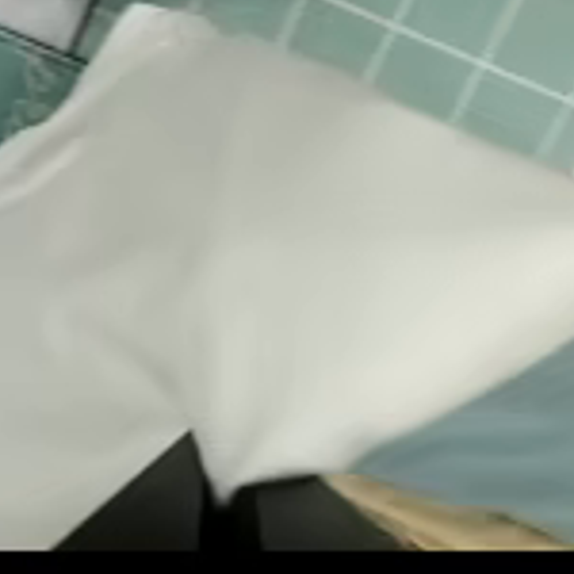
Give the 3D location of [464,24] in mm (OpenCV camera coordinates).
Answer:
(95, -140, 478)

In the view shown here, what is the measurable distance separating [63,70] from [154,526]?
37.6cm

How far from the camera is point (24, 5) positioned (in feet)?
1.510

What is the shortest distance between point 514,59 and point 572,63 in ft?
0.100

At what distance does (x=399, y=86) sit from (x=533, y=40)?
74 mm

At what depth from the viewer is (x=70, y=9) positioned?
46.1 cm

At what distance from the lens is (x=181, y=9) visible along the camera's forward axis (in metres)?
0.468

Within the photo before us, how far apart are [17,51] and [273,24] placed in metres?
0.139

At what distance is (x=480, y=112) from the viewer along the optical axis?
0.485m

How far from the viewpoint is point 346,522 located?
5.60 inches

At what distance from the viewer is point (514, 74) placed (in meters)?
0.483

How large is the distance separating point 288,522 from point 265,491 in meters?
0.013

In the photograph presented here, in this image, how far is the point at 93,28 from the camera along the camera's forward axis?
46.4 cm

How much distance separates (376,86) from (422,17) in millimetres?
43

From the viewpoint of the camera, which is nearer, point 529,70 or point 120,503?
point 120,503

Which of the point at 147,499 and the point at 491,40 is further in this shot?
the point at 491,40

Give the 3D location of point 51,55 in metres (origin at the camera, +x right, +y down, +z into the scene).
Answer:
(-0.127, -0.125, 0.465)

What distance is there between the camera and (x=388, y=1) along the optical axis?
0.474m

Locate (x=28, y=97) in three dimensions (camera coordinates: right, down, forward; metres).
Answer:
(-0.140, -0.103, 0.466)

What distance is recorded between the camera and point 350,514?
146 mm
